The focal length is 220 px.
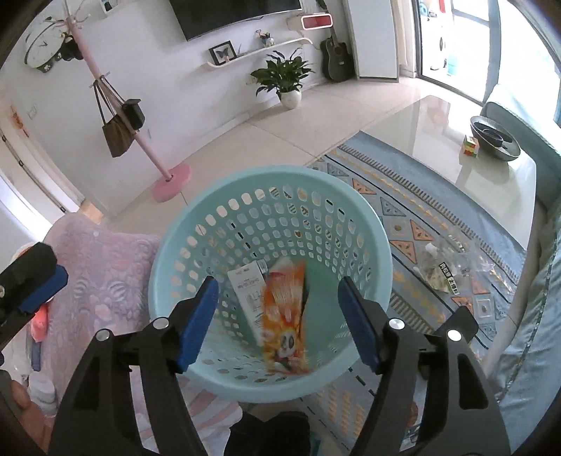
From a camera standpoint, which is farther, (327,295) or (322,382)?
(327,295)

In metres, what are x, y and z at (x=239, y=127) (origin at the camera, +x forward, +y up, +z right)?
(1.642, 0.834, -0.339)

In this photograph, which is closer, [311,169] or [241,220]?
[311,169]

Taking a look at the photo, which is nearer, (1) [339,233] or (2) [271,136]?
(1) [339,233]

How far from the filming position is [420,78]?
5.406ft

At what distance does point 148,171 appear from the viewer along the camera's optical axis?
4.739ft

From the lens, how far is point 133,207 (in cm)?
145.2

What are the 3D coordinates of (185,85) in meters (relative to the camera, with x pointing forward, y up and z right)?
(1.211, 1.039, -0.690)

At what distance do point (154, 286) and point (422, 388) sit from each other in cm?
45.6

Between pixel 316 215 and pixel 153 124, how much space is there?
1.569 m

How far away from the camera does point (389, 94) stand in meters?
1.499

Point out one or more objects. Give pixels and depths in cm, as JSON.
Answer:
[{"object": "basket", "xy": [371, 224], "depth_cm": 18.9}, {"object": "milk carton", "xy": [247, 284], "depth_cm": 34.2}]

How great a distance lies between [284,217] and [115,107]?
4.379 feet

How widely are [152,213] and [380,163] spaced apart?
140.7cm

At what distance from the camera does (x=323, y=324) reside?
12.92 inches

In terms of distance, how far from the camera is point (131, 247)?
0.226 meters

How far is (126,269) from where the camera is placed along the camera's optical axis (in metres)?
0.200

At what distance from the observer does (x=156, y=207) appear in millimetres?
1338
